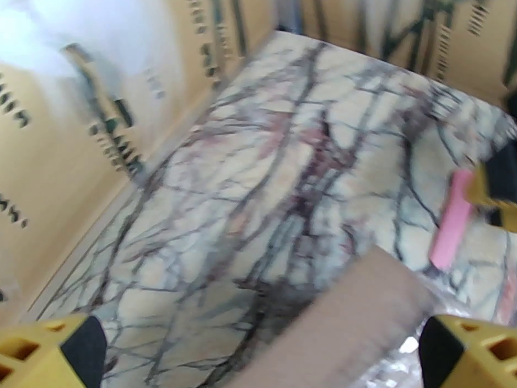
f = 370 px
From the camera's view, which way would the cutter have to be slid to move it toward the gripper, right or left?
left
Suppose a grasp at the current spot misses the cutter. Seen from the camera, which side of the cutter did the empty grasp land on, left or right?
left
